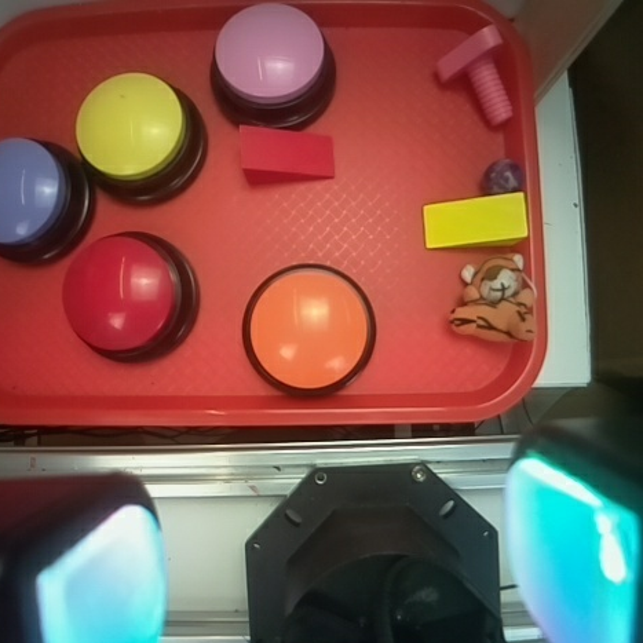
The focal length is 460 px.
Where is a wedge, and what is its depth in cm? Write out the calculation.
Location: (477, 222)
Endpoints: (424, 225), (526, 217)
Span in pixels = sqrt((526 - 424)^2 + (225 - 217)^2) = 102 px
Actual span: about 6.5 cm
Depth = focal length * actual span / span in pixels = 460 * 6.5 / 102 = 29.3 cm
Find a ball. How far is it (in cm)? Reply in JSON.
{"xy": [504, 178], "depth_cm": 29.4}
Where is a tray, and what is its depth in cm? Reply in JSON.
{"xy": [248, 393], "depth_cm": 30.4}
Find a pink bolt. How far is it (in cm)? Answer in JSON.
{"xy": [481, 72], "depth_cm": 30.2}
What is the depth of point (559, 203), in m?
0.321
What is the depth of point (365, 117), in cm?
31.7
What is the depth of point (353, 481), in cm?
27.5
